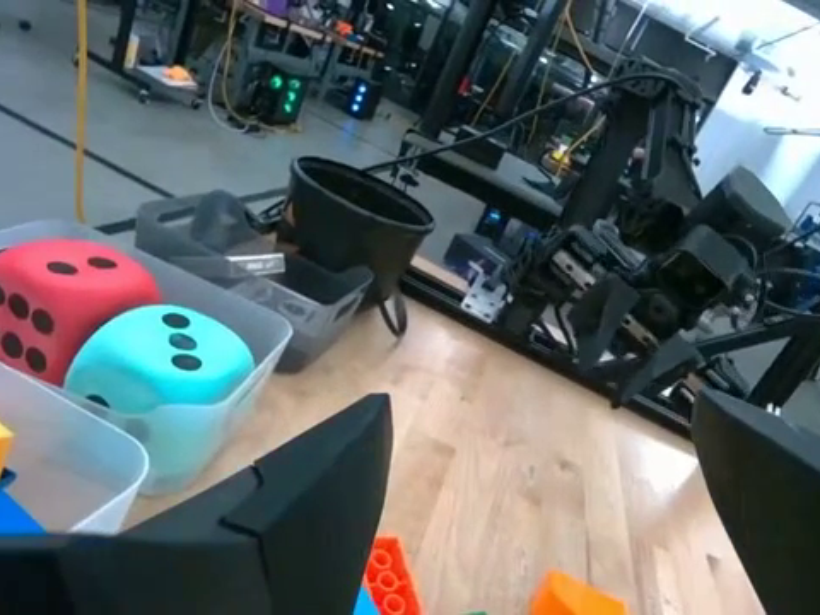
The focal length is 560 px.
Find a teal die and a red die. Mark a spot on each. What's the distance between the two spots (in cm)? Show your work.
Teal die: pixel (163, 364), depth: about 32.2 cm
Red die: pixel (57, 284), depth: about 34.0 cm
Gap in the image plane: about 9.1 cm
Depth gap = 34.0 - 32.2 = 1.8 cm
Straight-line distance = sqrt(gap in the image plane^2 + depth gap^2) = sqrt(9.1^2 + 1.8^2) = 9.3 cm
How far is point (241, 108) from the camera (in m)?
4.068
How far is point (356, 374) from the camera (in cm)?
55.6
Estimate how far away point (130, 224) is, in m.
2.224
